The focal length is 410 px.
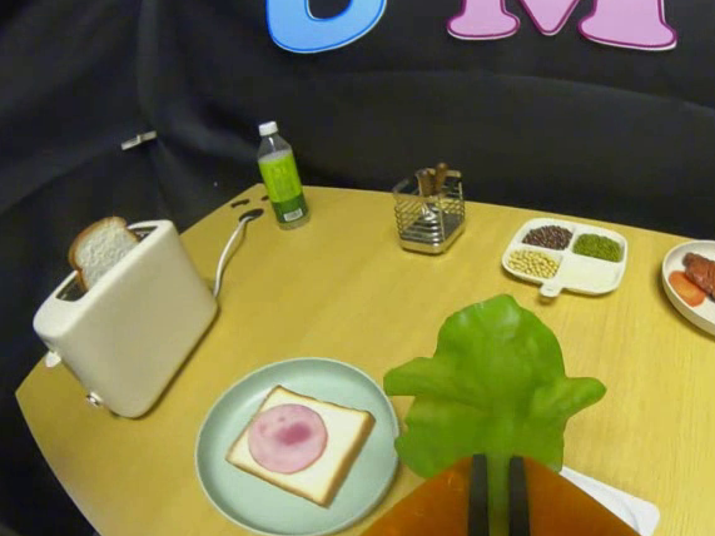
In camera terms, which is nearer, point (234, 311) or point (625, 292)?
point (625, 292)

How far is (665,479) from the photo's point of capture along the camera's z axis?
0.218 metres

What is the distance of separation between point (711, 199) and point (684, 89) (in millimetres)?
223

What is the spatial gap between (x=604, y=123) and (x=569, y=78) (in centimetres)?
10.0

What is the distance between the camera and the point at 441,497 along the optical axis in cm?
10.6

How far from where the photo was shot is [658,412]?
27.4 centimetres

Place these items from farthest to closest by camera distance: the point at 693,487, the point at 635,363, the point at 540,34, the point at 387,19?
the point at 387,19, the point at 540,34, the point at 635,363, the point at 693,487

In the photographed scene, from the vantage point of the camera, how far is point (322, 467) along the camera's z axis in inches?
12.07

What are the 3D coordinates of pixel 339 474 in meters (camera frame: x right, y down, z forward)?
(-0.028, 0.191, 0.304)

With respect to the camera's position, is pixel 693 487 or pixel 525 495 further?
pixel 693 487

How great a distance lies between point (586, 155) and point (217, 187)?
943mm

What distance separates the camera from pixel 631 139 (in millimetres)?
504

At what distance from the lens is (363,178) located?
33.14 inches

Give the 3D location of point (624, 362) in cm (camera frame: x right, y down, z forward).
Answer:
(26.1, 10.9, 33.6)

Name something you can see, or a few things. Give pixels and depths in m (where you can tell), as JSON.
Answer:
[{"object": "leafy greens", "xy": [493, 382]}, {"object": "plate", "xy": [243, 494], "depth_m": 0.317}]

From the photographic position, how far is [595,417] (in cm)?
29.7

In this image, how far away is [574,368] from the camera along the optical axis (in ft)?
1.156

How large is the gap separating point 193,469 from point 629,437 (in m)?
0.437
